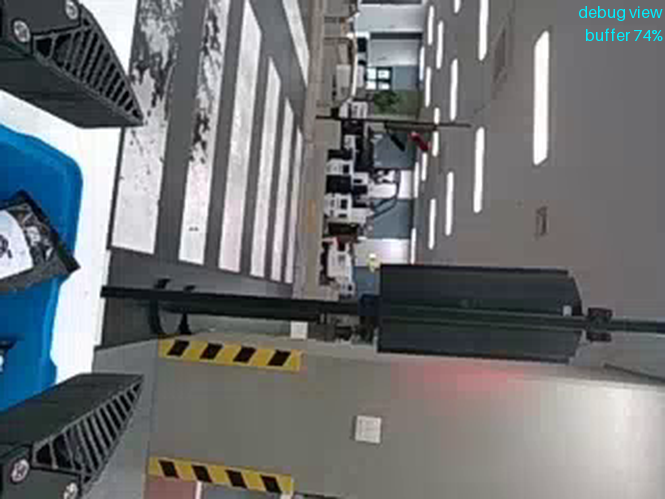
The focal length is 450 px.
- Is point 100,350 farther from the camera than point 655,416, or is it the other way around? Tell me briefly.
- Depth comparison of point 100,350 and point 655,416: the farther is point 655,416.
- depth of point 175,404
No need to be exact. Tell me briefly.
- Seen from the camera, point 175,404 lies at a depth of 2.4m.
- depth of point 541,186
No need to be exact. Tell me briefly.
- The depth of point 541,186 is 4.4m.
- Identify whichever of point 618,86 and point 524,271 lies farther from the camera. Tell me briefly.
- Between point 618,86 and point 524,271, the more distant from the lens is point 618,86.
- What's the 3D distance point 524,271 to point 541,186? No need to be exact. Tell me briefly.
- From point 524,271 to point 541,186 it is 3.0m.
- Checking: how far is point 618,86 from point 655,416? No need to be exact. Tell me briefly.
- The segment joining point 618,86 and point 655,416 has a length of 2.1m.
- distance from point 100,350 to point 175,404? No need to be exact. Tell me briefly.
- As the crow flies, point 100,350 to point 175,404 is 0.6m.
